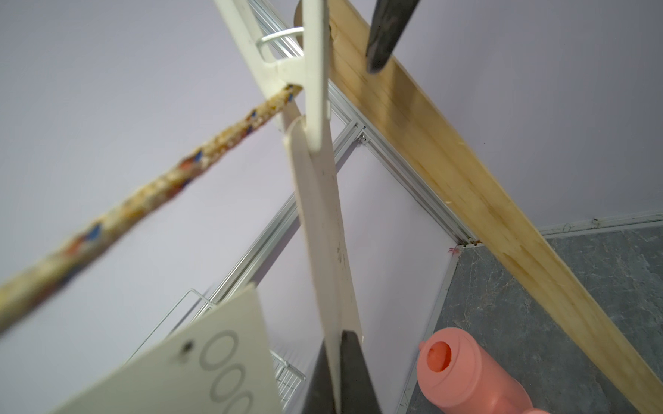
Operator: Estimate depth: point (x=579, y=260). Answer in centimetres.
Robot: 39.6 cm
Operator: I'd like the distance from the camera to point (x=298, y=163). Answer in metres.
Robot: 0.066 m
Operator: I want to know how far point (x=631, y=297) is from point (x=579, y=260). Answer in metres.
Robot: 0.082 m
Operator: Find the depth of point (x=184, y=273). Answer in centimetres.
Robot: 37.8 cm
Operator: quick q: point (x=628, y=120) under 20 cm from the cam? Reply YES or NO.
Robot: NO
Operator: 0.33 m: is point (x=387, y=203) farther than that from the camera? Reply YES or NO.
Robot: YES
